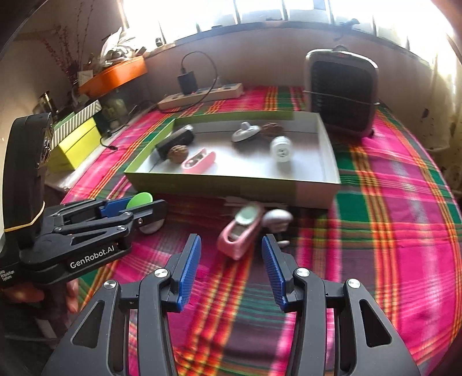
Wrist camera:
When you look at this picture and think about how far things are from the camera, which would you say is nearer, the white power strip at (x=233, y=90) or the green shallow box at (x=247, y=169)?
The green shallow box
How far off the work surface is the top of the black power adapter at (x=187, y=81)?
About 86mm
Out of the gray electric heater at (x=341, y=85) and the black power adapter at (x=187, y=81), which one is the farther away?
The black power adapter
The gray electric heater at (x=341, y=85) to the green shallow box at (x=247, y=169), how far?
About 184mm
